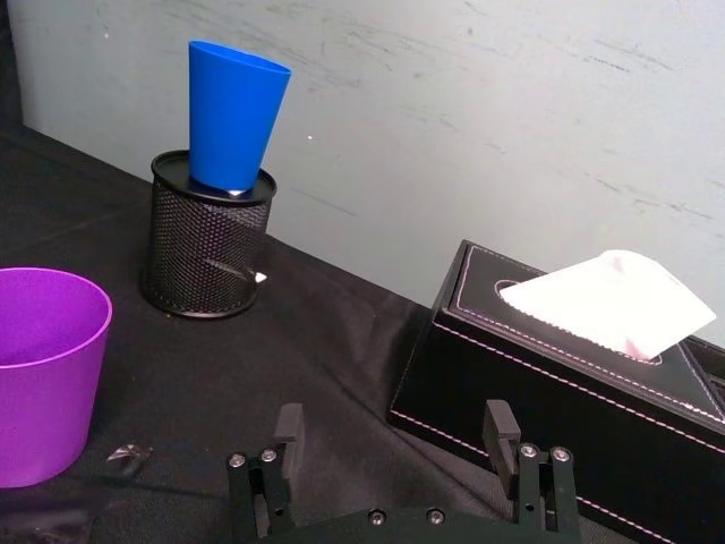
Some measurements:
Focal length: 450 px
Straight-line distance, the purple cup near x=53, y=311 to the tissue box near x=640, y=424: 12.0in.
The object referred to as the blue cup near x=238, y=87 is roughly 3.6in long.
The width across the blue cup near x=238, y=87 works out to 2.0in.
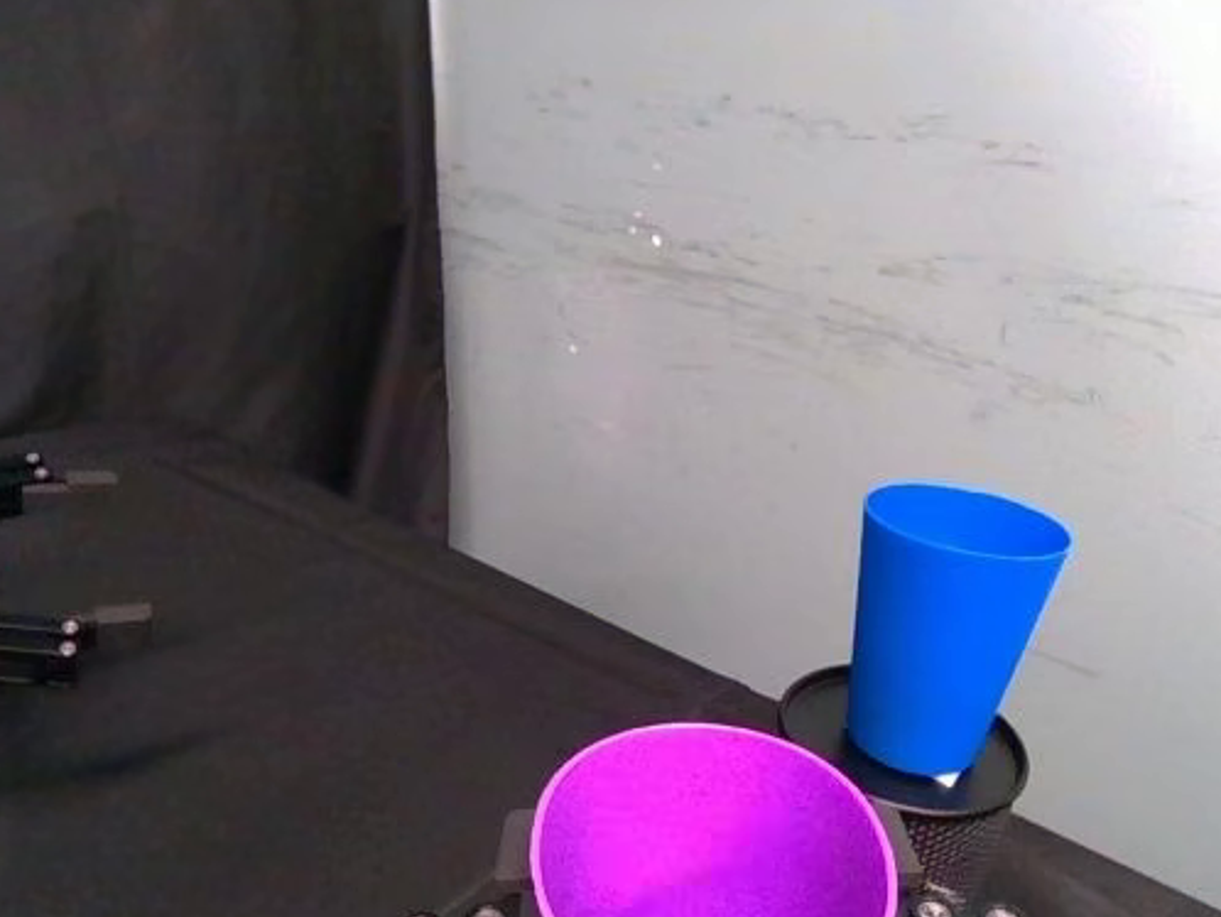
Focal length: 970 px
Straight-line distance, the black drape near x=145, y=182 to the blue cup near x=962, y=567: 28.6in.
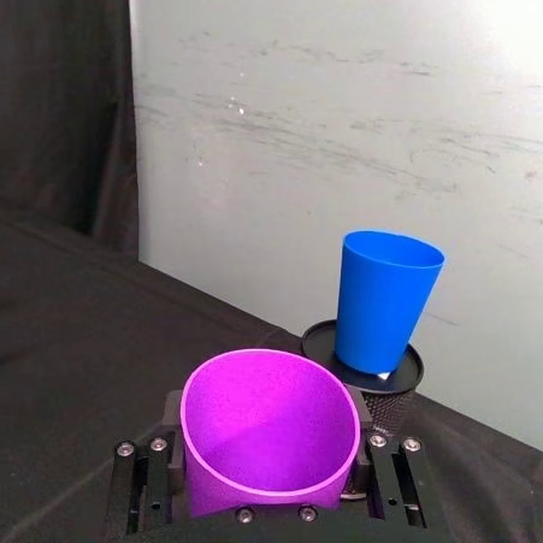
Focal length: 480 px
Straight-line distance, the blue cup near x=389, y=272 to the purple cup near x=271, y=428: 5.6in.
